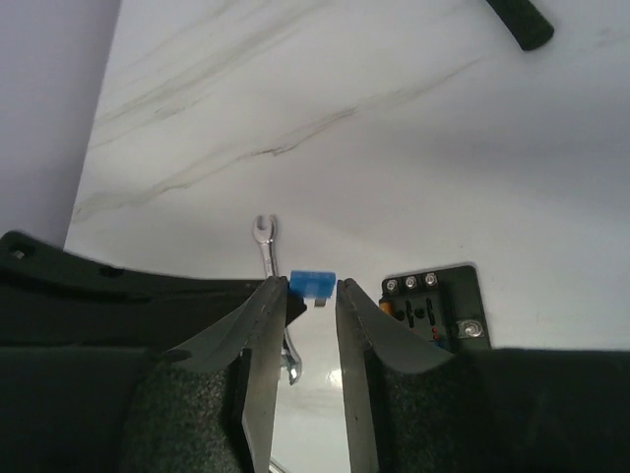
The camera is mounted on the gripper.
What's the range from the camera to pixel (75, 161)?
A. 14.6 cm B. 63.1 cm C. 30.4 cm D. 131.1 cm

B

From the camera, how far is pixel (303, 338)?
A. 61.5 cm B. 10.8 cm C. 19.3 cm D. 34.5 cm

D

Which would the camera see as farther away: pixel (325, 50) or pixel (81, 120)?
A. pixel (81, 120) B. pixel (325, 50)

A

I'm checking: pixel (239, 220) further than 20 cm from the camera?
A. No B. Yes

B

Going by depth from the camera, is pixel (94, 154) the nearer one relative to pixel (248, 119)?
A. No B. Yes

A

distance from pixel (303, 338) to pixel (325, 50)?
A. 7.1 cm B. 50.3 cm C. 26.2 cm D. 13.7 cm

C

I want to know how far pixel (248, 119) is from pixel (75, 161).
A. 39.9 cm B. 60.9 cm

A

